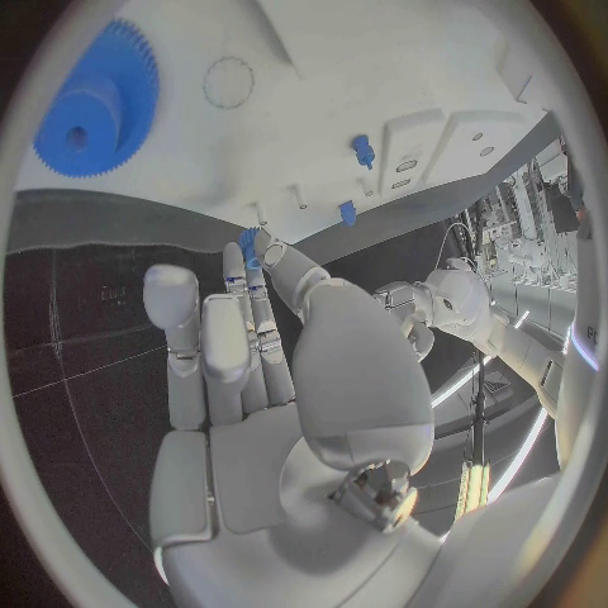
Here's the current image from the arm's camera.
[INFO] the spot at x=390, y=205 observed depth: 26.1 cm
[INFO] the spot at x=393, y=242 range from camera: 61.3 cm
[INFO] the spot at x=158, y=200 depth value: 9.6 cm
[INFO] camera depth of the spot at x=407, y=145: 10.6 cm
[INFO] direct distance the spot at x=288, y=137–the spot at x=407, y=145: 10.4 cm
